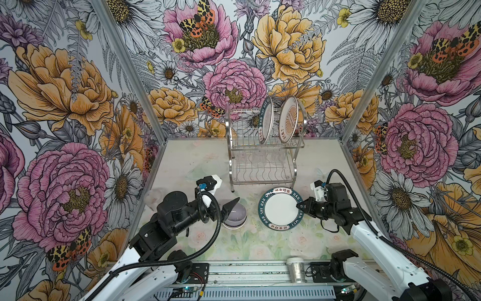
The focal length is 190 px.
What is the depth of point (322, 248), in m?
0.819
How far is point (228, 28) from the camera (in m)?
0.817
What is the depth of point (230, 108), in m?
1.123
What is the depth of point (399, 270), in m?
0.436
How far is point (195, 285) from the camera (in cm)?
72.5
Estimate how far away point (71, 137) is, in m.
0.617
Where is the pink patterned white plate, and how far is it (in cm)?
(287, 126), 85.8 cm
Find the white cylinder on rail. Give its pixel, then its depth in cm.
(296, 270), 72.2 cm
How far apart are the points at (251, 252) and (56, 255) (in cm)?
64.3
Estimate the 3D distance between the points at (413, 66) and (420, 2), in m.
0.225
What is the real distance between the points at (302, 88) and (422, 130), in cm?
54.8
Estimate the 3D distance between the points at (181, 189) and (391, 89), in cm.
114.5
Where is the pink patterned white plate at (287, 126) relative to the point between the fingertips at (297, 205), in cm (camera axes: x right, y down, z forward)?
-3.5, -34.9, 3.3
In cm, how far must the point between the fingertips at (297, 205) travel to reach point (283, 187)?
10.1
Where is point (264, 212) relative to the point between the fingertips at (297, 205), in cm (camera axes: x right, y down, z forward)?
-13.8, 3.5, 1.9
